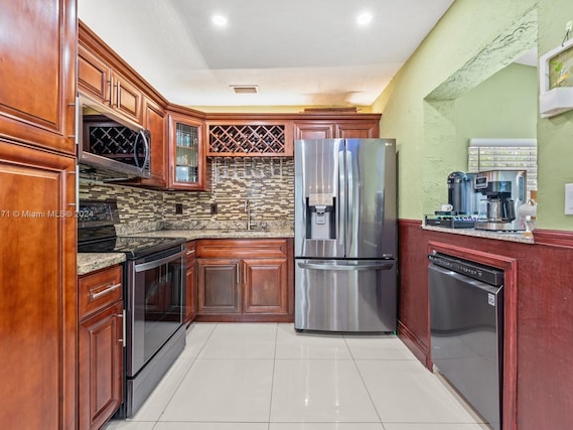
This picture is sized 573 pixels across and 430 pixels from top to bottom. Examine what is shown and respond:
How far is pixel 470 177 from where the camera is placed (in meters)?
2.08

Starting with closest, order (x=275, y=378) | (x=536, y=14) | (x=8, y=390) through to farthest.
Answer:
(x=8, y=390), (x=536, y=14), (x=275, y=378)

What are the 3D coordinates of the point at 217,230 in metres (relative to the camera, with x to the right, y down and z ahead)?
(-0.82, 0.18, 3.66)

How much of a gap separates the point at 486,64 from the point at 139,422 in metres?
2.83

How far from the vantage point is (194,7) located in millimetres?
1981

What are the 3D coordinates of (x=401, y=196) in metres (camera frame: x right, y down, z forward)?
(1.03, -0.16, 2.77)

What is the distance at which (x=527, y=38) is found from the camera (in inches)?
62.6

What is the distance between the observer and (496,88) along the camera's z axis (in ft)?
8.61

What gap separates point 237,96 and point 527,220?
294 centimetres

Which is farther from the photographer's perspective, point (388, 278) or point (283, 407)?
point (388, 278)

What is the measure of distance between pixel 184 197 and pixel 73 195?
254 cm

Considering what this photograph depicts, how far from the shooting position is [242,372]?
216cm

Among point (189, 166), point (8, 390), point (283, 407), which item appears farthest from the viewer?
point (189, 166)

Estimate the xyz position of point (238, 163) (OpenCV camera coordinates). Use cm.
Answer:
(-58, -61, 369)

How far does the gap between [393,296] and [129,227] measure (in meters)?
2.51

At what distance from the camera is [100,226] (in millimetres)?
2387

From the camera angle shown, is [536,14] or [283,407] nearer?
[536,14]

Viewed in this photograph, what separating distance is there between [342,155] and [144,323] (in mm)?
2000

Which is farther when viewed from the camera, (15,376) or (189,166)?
(189,166)

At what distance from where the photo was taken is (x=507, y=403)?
4.67 feet

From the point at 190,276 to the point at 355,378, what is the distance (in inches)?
66.6

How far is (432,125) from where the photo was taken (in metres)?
2.32

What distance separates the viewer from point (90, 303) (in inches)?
53.3
